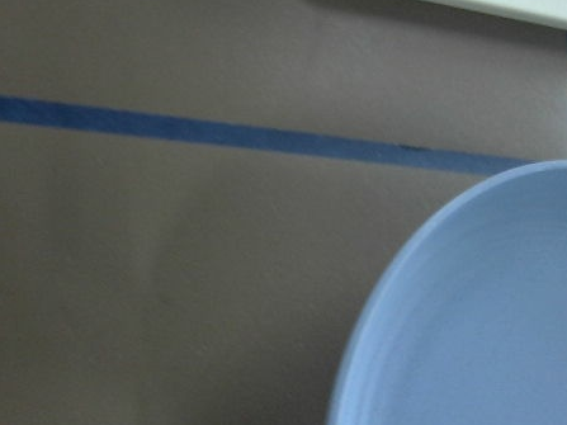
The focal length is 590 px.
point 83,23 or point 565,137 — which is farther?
point 565,137

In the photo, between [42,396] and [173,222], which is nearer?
[42,396]

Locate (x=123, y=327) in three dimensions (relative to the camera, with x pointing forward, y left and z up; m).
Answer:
(0.212, 0.057, -0.041)

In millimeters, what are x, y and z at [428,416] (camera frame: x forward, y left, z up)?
(206, -49, -70)

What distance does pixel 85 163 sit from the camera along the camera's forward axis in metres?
0.22

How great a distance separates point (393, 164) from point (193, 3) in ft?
0.36

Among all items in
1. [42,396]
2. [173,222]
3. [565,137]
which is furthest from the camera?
[565,137]

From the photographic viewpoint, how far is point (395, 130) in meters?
0.26

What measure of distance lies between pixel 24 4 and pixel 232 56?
8.1 centimetres

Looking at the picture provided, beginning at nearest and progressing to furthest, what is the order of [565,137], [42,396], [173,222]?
1. [42,396]
2. [173,222]
3. [565,137]

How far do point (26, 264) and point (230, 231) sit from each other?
2.89 inches

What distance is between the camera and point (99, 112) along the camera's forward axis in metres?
0.22

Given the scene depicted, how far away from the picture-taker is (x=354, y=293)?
0.797ft

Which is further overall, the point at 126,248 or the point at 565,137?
the point at 565,137

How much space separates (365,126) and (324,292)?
74mm

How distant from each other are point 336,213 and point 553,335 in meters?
0.09

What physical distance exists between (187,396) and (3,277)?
0.08m

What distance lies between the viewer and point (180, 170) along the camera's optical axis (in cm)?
22.7

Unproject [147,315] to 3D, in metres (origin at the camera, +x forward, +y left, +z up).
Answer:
(0.215, 0.049, -0.037)

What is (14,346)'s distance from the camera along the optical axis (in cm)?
20.1

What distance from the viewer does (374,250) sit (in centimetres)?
24.8

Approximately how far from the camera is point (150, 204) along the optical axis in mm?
221

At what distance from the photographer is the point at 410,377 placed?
203 millimetres
